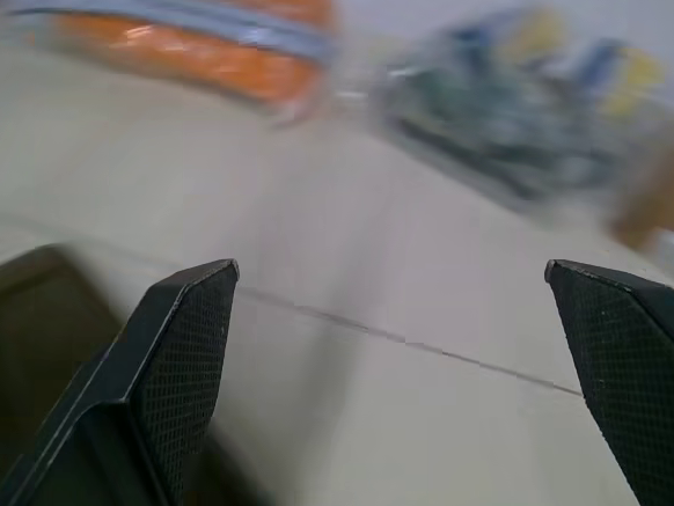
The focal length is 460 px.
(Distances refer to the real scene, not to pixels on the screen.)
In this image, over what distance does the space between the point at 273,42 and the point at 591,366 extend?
1.314 feet

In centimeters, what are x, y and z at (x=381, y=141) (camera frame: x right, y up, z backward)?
(3.8, 9.4, -38.8)

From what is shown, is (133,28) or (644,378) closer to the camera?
(644,378)

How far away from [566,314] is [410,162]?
29.4cm

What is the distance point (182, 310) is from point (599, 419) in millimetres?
75

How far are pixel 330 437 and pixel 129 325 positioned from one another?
0.171 metres

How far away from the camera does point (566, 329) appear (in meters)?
0.095

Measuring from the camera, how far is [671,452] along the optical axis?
2.57 inches

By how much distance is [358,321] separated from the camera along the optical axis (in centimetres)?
27.1

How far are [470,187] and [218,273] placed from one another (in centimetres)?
31.1

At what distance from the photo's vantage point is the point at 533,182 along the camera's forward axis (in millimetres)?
374

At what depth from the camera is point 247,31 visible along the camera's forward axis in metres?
0.389

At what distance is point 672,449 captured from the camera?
0.065m

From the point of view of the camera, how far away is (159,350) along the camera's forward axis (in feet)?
0.208

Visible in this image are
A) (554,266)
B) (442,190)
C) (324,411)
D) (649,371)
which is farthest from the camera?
(442,190)

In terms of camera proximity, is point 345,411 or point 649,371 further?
point 345,411

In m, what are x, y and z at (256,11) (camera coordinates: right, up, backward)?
(-0.071, 0.214, -0.398)

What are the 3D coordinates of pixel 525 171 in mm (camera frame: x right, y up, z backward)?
(153, 66, -374)

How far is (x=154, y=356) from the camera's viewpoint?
0.062m

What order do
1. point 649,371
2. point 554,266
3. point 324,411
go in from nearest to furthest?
point 649,371 < point 554,266 < point 324,411

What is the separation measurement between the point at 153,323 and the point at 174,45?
365mm

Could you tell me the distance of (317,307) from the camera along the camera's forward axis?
0.895 feet

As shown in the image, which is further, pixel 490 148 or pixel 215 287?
pixel 490 148
